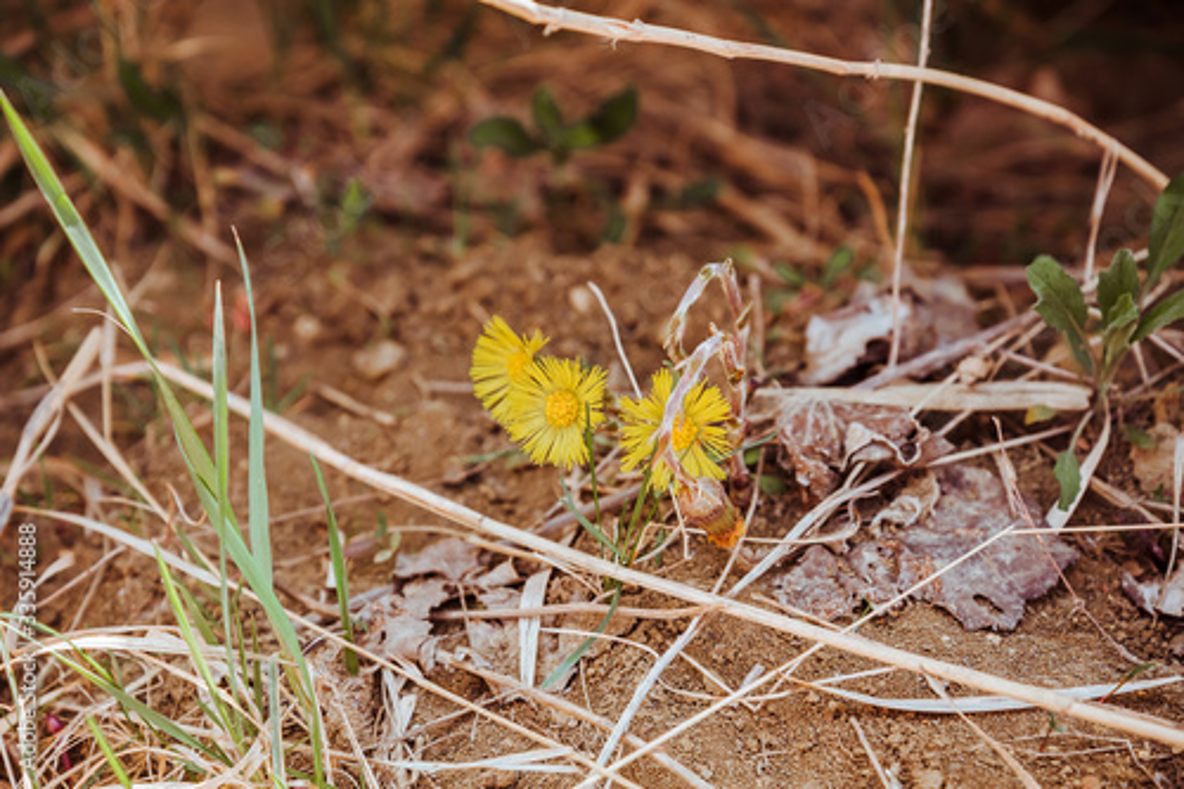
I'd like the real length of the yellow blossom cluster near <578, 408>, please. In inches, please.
roughly 2.5in

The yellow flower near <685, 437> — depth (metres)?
roughly 0.304m

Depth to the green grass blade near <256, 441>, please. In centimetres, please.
roughly 29.1cm

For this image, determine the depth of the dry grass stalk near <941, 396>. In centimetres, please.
roughly 35.7cm

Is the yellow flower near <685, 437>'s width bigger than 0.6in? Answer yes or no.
yes

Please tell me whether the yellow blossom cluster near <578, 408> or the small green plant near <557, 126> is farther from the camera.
the small green plant

